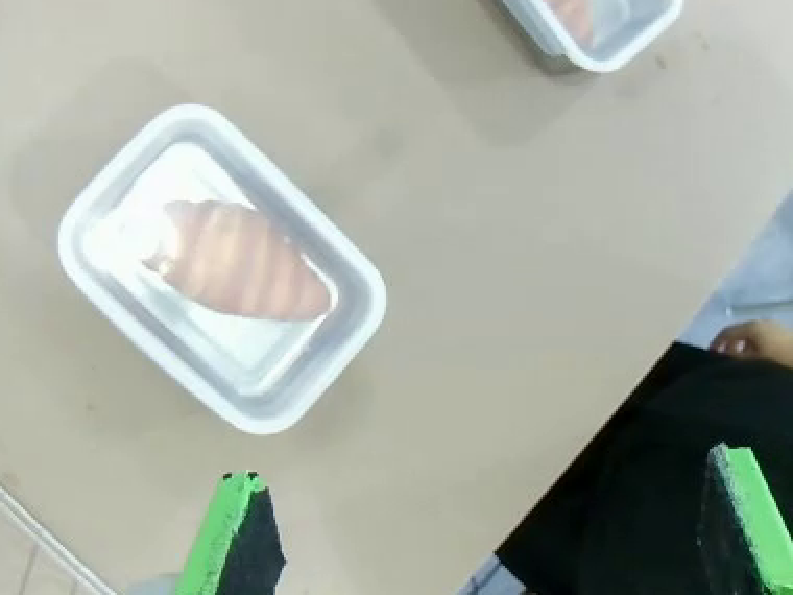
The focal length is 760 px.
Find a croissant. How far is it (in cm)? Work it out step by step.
Location: (222, 255)
Endpoints: (226, 312), (261, 214)
Size in pixels = √((261 - 226)² + (312 - 214)²) = 104 px
Physical size ≈ 6.6 cm
Distance = focal length · physical size / size in pixels = 760 · 6.6 / 104 = 48.2 cm
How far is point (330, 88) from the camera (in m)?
0.52
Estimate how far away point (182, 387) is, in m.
0.49
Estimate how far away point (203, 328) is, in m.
0.49
